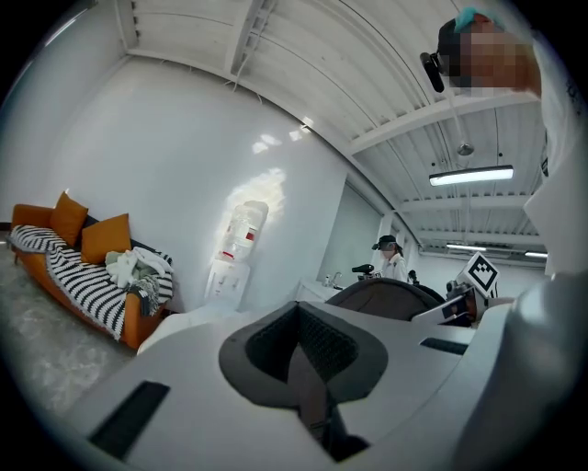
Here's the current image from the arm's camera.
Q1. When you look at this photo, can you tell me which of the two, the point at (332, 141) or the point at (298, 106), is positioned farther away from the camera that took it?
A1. point at (332, 141)

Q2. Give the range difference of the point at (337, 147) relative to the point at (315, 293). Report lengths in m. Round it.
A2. 0.4

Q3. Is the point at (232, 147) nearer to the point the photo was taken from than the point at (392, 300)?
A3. No.

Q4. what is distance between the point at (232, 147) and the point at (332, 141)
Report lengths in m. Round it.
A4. 1.3

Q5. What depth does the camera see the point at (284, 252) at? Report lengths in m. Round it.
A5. 1.5

